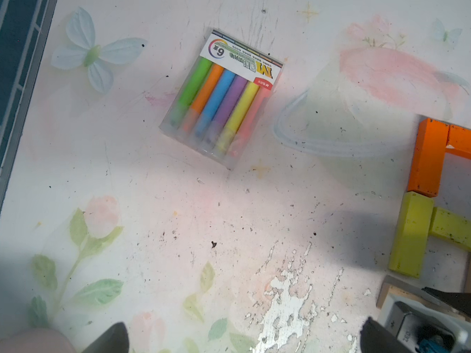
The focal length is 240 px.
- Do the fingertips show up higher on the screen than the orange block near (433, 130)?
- No.
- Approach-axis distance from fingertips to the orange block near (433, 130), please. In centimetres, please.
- 23.3 centimetres.
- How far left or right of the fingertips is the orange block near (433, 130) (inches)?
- 9.3 inches to the right.
